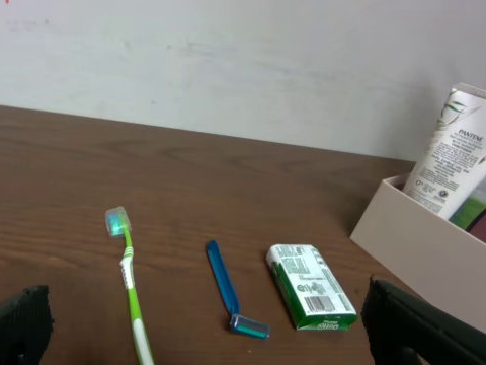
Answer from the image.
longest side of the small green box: 8.6 centimetres
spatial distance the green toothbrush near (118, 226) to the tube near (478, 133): 36.0 centimetres
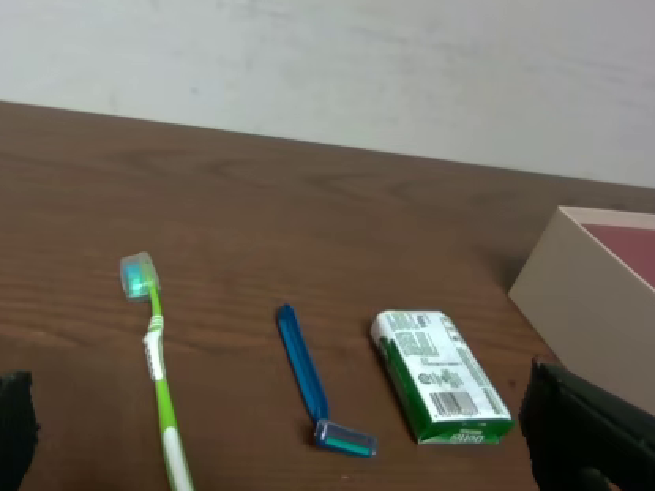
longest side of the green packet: 8.7 centimetres
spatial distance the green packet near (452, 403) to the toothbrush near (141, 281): 20.7 centimetres
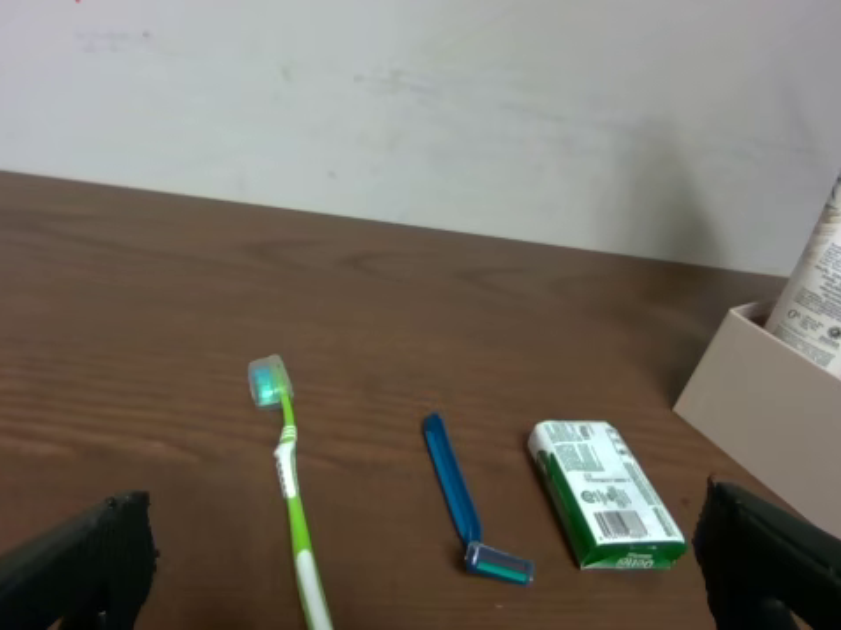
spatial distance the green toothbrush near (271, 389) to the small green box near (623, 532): 21.0 centimetres
